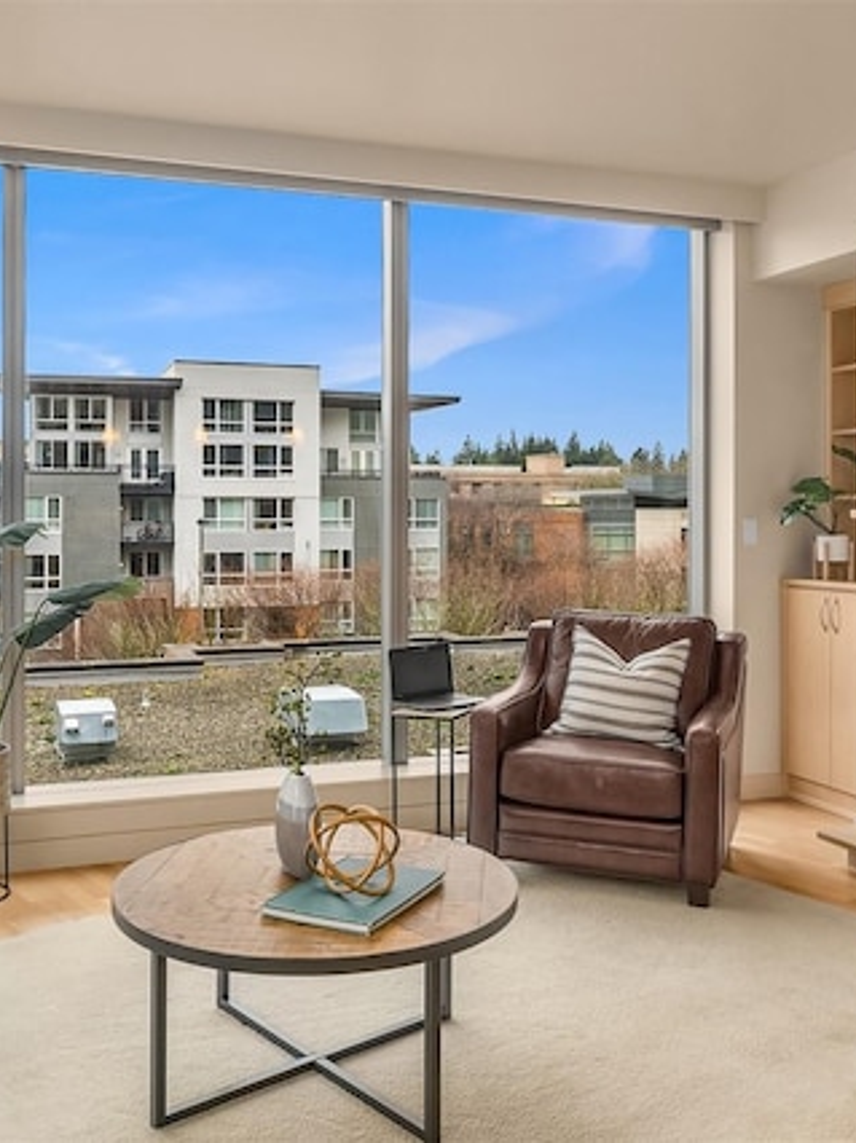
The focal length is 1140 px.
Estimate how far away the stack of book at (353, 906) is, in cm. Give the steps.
Edge pixels: (261, 910), (442, 883)
True span ≈ 38.6 cm
Span in the image = √((442 − 261)² + (910 − 883)²) = 183 px
Depth = focal length × true span / span in the image = 1140 × 38.6 / 183 = 240.5 cm
